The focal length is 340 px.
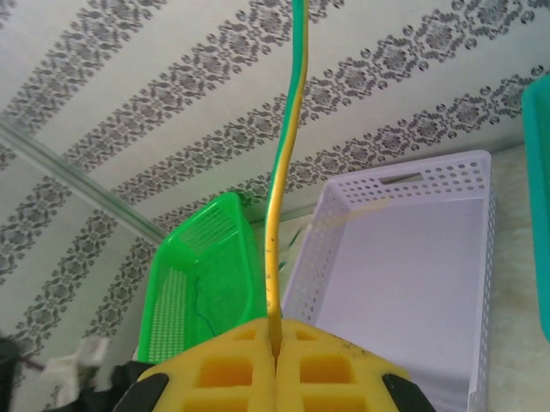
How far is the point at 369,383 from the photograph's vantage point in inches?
2.41

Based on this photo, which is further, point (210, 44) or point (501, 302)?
point (210, 44)

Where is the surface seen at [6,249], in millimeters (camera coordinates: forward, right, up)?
(698, -561, -83)

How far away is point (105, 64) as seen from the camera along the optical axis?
1.876 feet

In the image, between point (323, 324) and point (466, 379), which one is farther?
point (323, 324)

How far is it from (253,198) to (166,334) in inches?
13.26

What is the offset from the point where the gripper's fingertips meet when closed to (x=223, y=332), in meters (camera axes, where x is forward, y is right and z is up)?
(0.548, -0.100, -0.199)

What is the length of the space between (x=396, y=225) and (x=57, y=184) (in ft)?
2.52

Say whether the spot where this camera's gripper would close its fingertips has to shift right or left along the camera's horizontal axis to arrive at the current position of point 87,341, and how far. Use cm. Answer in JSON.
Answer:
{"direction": "left", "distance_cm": 21.2}

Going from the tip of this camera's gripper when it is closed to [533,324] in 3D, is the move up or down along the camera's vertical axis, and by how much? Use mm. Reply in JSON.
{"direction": "down", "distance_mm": 89}

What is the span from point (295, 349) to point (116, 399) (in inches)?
12.59

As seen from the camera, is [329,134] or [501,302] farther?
[329,134]

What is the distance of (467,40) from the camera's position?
1.404ft

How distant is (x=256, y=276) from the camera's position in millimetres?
561

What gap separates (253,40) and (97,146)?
0.45m

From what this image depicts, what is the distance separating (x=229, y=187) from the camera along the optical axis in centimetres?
76.1

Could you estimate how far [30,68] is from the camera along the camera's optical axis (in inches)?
23.93

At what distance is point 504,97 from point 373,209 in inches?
9.87

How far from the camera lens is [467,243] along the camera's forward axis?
0.46m

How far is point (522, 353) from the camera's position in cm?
35.2

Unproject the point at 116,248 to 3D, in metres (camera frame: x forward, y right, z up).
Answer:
(0.883, -0.417, -0.102)

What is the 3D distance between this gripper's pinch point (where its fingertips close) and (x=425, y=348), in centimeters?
39.0

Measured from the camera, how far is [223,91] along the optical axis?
56.6cm

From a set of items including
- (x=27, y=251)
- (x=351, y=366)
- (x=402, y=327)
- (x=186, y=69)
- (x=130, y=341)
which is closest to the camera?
(x=351, y=366)

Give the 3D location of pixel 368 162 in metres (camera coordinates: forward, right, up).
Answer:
(0.620, 0.171, 0.086)

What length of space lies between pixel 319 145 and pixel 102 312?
65.3 cm

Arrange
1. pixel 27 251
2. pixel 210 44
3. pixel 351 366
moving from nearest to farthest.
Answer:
1. pixel 351 366
2. pixel 210 44
3. pixel 27 251
